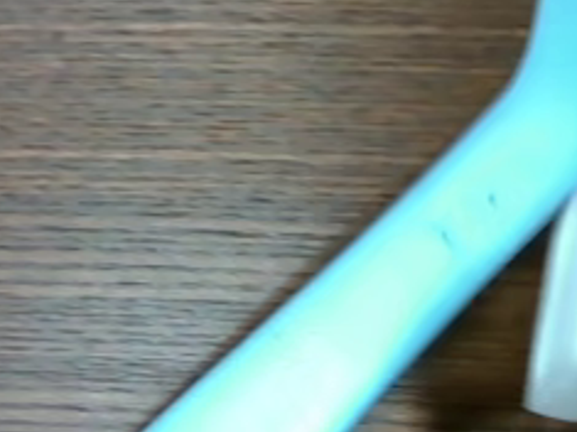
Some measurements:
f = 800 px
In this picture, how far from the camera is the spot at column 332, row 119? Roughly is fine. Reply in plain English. About 9 centimeters.
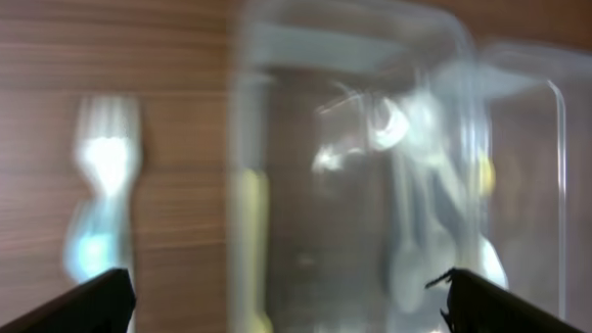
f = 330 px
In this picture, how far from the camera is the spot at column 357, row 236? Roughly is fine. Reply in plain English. About 28 centimeters.
